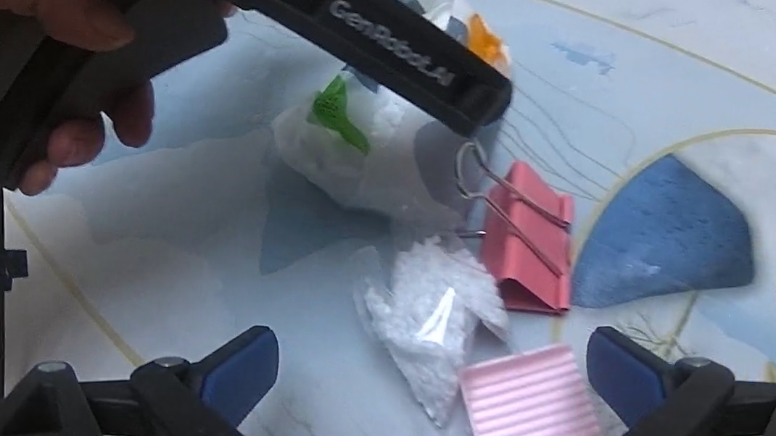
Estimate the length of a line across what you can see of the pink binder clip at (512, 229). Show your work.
Real size ≈ 5.5 cm
Edges: (510, 308), (515, 162)
Size in pixels = √((515 − 510)² + (308 − 162)²) = 146 px
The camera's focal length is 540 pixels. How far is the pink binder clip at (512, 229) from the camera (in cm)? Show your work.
Distance from the camera = focal length × real size / size in pixels = 540 × 5.5 / 146 = 20.3 cm
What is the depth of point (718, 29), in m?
0.292
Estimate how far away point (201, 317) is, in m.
0.200
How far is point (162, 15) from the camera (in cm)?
12.9
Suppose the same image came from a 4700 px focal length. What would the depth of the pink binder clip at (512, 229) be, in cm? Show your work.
Distance from the camera = focal length × real size / size in pixels = 4700 × 5.5 / 146 = 177.1 cm
